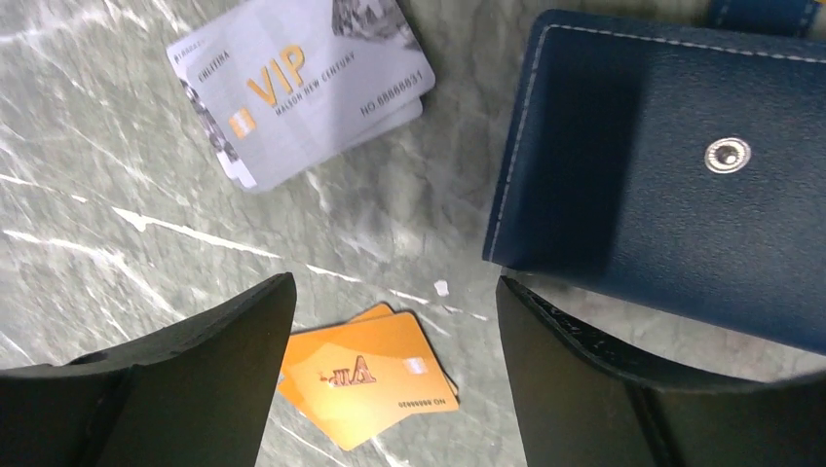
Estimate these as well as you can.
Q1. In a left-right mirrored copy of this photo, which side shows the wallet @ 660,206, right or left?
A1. left

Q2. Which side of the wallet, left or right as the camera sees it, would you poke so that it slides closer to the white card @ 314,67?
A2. right

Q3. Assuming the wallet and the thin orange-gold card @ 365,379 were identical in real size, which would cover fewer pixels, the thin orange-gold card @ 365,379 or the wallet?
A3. the thin orange-gold card

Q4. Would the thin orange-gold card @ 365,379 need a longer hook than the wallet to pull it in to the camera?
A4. yes

